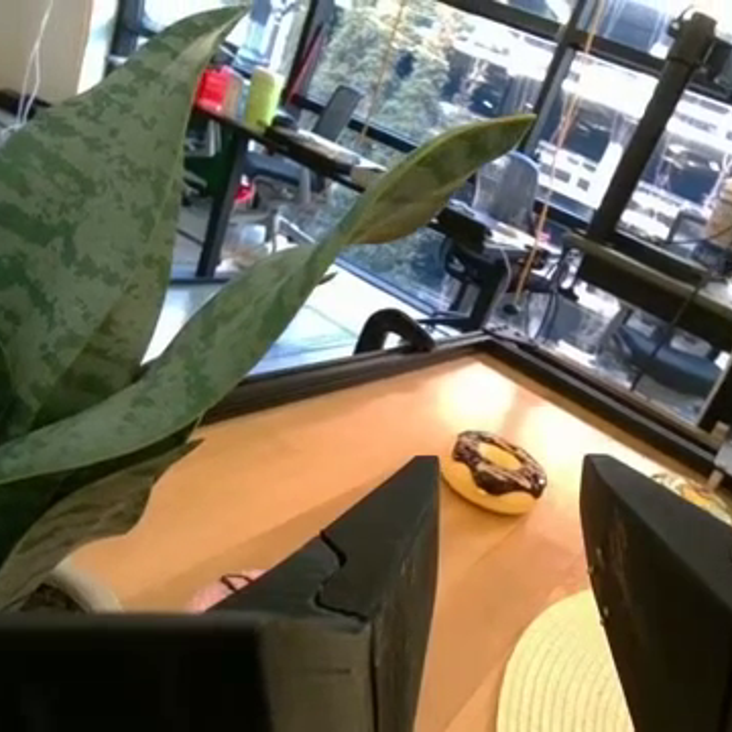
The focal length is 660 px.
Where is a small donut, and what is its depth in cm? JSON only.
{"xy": [493, 470], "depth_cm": 49.1}
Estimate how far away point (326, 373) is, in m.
0.555
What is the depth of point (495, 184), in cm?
352.8
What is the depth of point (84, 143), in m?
0.145
